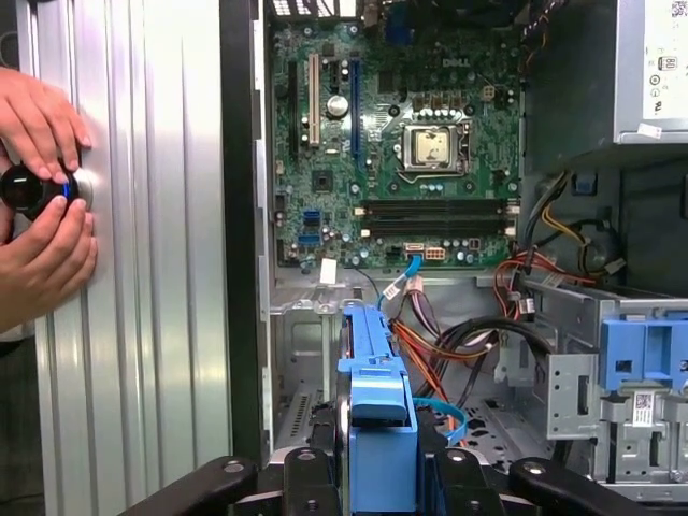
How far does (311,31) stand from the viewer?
41.7 cm

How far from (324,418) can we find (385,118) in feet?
1.133

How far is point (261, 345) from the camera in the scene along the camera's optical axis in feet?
0.942

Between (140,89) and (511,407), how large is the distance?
1.696 ft

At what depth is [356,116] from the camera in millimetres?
420

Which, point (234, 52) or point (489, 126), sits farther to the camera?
point (489, 126)

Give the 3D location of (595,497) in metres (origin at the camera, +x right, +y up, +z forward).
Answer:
(0.056, -0.053, 0.094)

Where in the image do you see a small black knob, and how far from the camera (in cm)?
[31, 188], 40.6 cm

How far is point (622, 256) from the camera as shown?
16.76 inches

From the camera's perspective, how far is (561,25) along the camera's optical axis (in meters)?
0.350

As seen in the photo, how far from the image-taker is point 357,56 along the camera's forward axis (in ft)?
1.376

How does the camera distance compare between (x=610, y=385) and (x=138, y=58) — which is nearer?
(x=610, y=385)

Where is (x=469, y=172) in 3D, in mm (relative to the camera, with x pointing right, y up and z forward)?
(126, 91, 425)

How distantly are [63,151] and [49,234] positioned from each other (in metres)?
0.089

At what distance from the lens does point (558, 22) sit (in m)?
0.356

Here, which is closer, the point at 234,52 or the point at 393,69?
the point at 234,52

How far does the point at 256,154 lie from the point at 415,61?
0.751 feet

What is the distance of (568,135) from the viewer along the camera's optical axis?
34.3cm
